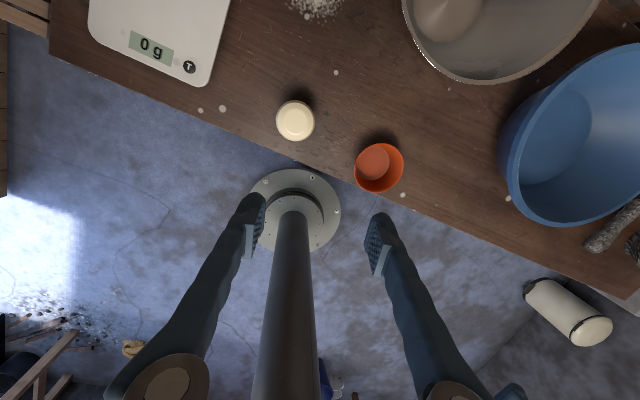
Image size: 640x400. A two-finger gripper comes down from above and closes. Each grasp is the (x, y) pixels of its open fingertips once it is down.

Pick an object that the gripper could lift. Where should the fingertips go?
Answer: [[270, 115], [319, 125]]

